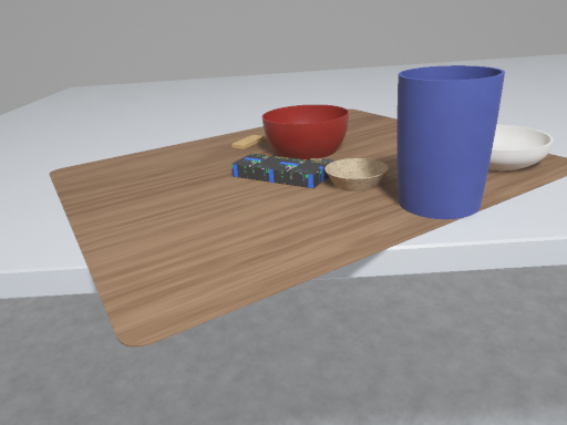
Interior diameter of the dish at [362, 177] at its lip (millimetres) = 66
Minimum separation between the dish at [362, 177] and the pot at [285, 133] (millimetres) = 56
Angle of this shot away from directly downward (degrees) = 65
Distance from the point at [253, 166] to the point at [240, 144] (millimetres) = 136
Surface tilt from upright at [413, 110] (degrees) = 1
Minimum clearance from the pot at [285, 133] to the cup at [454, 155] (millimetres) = 135
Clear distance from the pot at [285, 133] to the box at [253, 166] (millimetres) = 29
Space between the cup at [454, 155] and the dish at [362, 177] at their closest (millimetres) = 22
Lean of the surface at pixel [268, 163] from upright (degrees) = 88
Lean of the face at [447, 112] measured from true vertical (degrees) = 1
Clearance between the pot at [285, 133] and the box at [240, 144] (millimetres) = 37
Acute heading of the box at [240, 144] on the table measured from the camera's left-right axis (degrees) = 57
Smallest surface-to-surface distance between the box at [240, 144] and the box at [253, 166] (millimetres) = 78
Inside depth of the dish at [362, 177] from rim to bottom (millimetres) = 14
